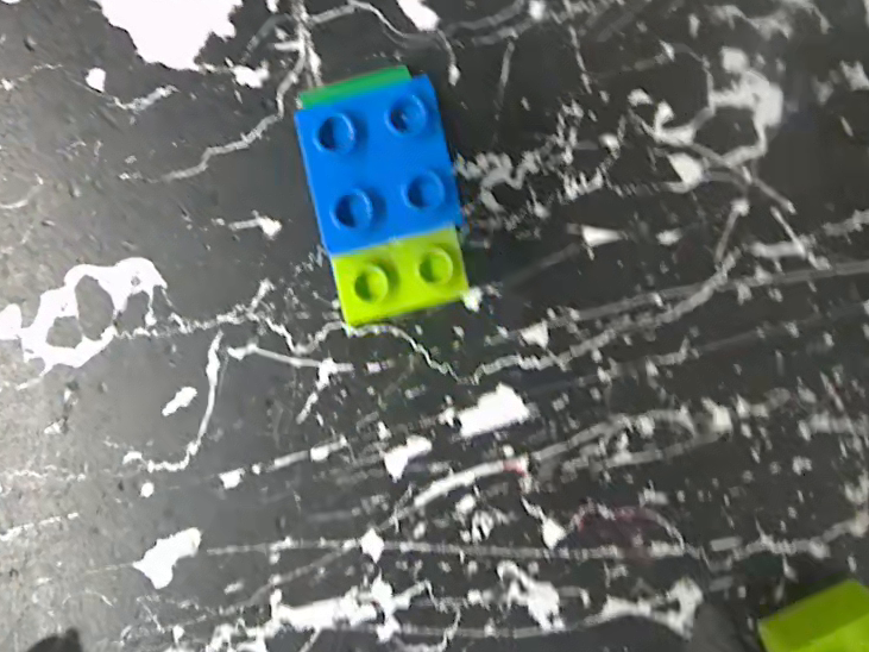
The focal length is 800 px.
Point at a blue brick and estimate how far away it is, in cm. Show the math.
Position in the image: (375, 151)
Edges: (360, 92), (396, 238)
Apparent size = sqrt((396 - 360)^2 + (238 - 92)^2) = 150 px
Actual size ≈ 3.1 cm
Distance from the camera = focal length * actual size / apparent size = 800 * 3.1 / 150 = 16.5 cm
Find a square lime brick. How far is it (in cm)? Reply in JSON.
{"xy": [835, 638], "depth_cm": 21.5}
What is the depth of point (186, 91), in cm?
23.3
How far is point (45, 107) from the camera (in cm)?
23.1
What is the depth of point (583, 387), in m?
0.233
